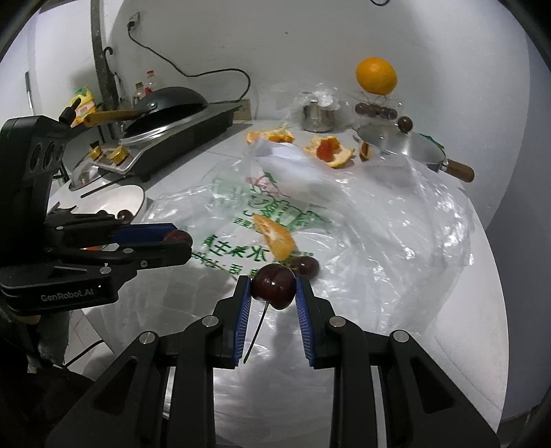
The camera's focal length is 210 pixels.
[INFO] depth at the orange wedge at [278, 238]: 0.209 meters
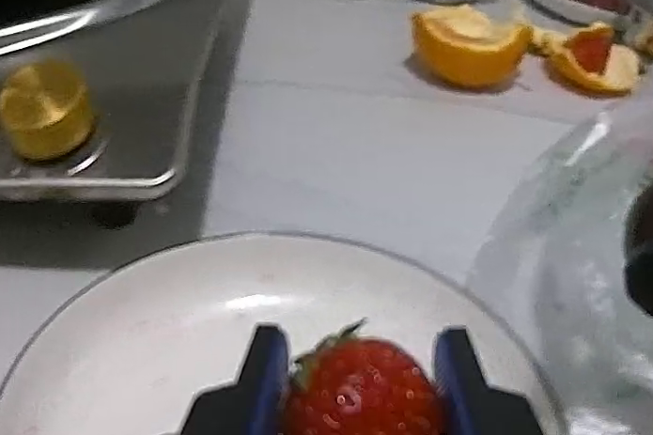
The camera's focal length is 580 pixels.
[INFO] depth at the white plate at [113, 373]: 0.193 meters
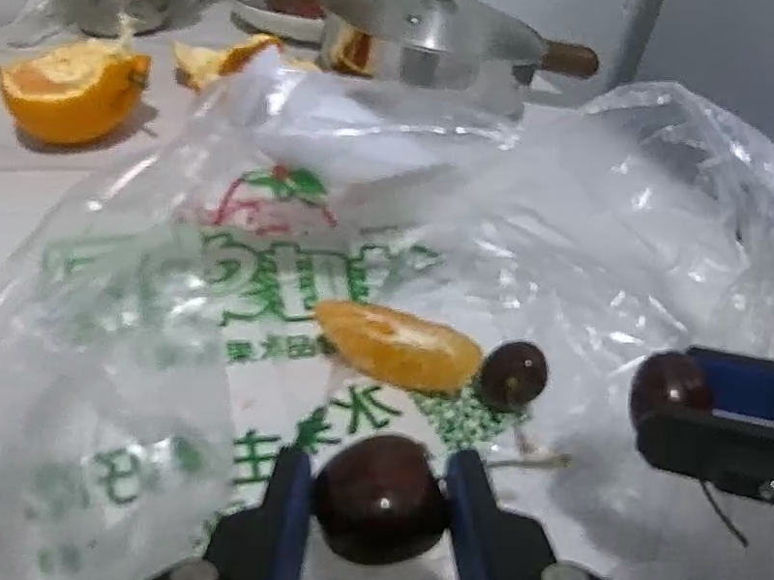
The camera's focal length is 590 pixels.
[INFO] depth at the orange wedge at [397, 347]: 0.210 meters
